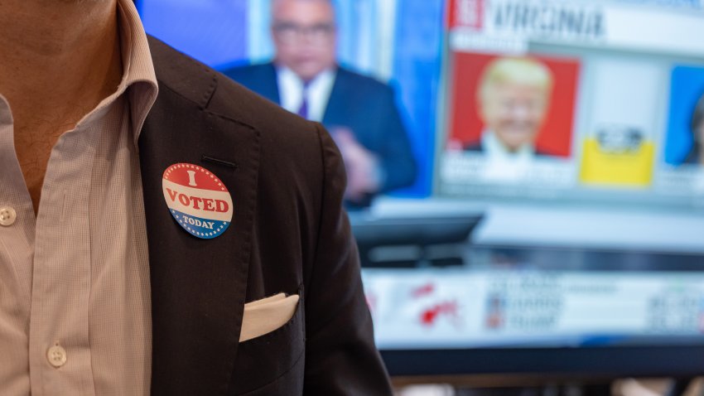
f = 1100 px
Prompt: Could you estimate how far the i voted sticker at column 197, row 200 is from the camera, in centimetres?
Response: It's about 66.5 centimetres away.

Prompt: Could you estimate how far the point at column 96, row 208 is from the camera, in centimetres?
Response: It's about 64.0 centimetres away.

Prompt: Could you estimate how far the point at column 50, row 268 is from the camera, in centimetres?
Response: It's about 61.4 centimetres away.

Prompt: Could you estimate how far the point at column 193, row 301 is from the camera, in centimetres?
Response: It's about 65.1 centimetres away.

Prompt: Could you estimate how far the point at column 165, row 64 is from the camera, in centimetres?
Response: It's about 69.4 centimetres away.

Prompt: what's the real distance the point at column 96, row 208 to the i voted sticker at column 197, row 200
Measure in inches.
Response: My estimate is 2.4 inches.

